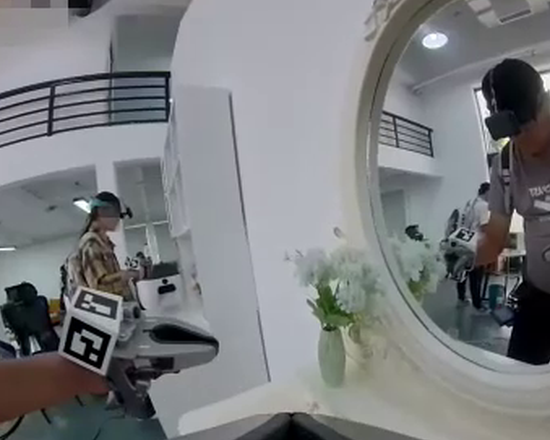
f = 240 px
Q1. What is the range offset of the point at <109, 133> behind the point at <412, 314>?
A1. Something like 97.5 inches.

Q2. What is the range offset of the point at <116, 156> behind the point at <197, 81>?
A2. Something like 65.5 inches.

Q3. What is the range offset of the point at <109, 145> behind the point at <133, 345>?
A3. Something like 99.2 inches.

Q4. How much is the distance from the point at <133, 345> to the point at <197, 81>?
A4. My estimate is 46.9 inches.

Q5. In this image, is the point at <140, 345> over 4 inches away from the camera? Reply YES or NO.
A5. YES

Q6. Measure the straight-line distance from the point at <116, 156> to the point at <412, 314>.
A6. Somewhere around 133.1 inches.

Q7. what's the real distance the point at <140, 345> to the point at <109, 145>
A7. 129.4 inches

